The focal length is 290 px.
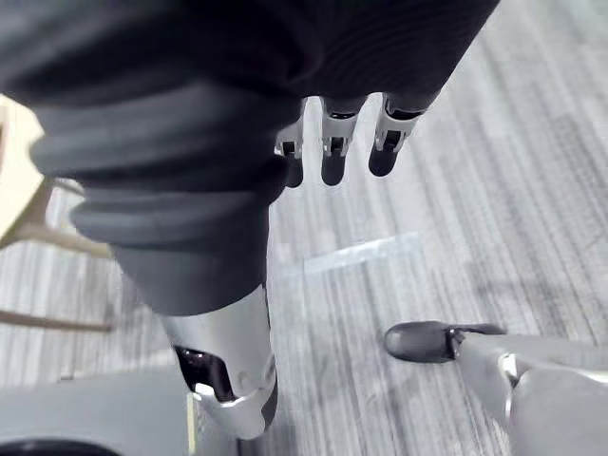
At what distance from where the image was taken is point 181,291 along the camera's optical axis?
0.177 feet

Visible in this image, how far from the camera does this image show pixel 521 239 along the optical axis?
53.4cm

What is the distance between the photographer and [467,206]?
58.3cm

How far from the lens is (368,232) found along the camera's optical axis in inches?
25.40

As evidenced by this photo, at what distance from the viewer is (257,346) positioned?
0.066 meters

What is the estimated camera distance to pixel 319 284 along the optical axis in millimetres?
656

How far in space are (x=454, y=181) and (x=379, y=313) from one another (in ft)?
1.053

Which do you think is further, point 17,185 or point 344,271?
point 344,271

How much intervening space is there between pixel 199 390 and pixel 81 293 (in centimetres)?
117.1

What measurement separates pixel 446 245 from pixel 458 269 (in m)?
0.051

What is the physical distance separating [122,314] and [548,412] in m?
0.981

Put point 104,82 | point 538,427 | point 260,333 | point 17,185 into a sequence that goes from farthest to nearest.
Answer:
point 17,185 → point 538,427 → point 260,333 → point 104,82

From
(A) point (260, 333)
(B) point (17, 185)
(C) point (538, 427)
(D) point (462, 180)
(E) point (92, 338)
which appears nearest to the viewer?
(A) point (260, 333)

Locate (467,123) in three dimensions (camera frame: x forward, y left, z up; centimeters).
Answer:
(62.8, -37.8, 25.1)

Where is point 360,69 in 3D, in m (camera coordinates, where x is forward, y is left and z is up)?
(0.070, -0.016, 0.041)

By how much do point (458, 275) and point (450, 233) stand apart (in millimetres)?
88

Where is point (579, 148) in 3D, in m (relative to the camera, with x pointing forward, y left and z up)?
(0.537, -0.541, 0.171)

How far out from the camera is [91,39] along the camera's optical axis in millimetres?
34

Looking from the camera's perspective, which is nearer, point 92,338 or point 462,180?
point 462,180

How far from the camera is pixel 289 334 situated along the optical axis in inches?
25.64

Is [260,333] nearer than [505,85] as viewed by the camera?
Yes

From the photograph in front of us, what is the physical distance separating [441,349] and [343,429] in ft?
0.810

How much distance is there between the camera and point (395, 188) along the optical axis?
649 mm
